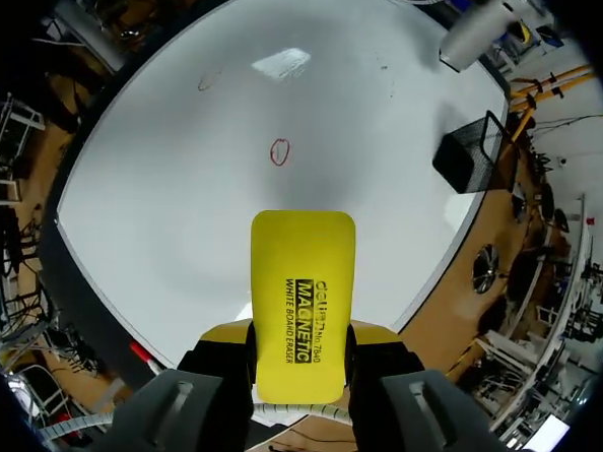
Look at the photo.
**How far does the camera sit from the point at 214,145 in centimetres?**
22.9

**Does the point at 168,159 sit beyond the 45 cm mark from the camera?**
nope

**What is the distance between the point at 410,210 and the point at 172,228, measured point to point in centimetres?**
29.9

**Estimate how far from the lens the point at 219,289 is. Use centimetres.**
23.3

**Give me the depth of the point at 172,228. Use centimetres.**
22.7

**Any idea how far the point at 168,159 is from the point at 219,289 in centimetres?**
17.6

